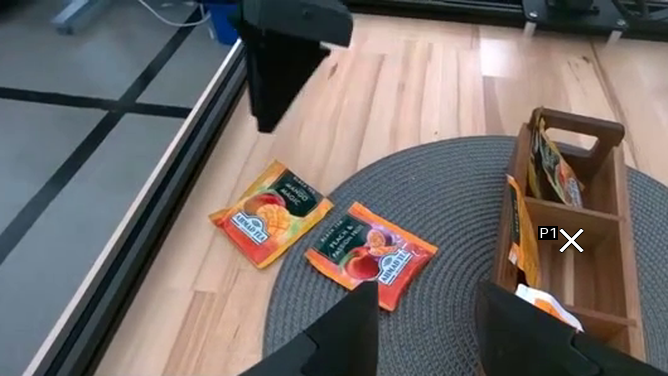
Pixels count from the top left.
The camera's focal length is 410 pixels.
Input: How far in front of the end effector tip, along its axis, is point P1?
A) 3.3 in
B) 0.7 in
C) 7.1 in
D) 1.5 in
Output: C
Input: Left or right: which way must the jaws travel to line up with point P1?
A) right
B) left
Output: A
